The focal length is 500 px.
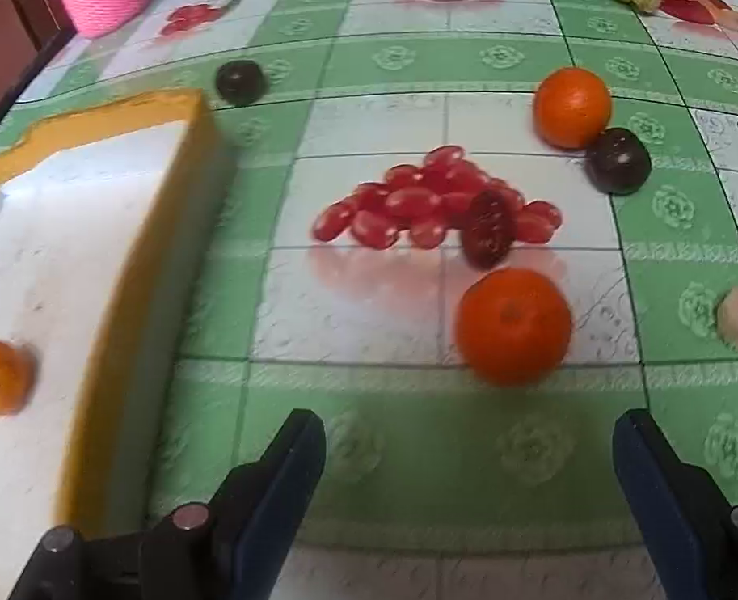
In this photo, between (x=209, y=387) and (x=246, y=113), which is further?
(x=246, y=113)

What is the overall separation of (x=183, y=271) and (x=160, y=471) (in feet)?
0.23

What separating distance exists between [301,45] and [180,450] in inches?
9.12

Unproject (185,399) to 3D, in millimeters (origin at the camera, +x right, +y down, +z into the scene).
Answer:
(-67, 35, 168)

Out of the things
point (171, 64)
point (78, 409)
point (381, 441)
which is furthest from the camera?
point (171, 64)

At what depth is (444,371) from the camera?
0.16 metres

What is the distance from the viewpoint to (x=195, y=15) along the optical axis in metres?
0.33

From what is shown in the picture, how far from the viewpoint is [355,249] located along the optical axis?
186mm

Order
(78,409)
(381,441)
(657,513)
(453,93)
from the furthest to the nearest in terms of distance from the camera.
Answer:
(453,93), (381,441), (78,409), (657,513)

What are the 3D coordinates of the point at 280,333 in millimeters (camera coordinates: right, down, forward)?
(-31, 12, 174)

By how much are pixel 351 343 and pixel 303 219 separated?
0.06 metres

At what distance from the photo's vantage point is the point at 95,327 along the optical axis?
7.46 inches

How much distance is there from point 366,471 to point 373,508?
1.2cm

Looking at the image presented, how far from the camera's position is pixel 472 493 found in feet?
0.45

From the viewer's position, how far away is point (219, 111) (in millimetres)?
248

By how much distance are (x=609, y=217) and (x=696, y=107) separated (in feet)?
0.34

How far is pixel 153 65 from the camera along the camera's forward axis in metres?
0.30

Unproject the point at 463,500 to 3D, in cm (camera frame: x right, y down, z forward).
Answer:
(2.6, 5.9, 13.6)

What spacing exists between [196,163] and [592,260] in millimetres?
154

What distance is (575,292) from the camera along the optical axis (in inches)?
6.40

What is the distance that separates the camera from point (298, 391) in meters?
0.16

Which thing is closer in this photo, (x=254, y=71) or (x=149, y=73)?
(x=254, y=71)

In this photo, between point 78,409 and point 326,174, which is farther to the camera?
point 326,174
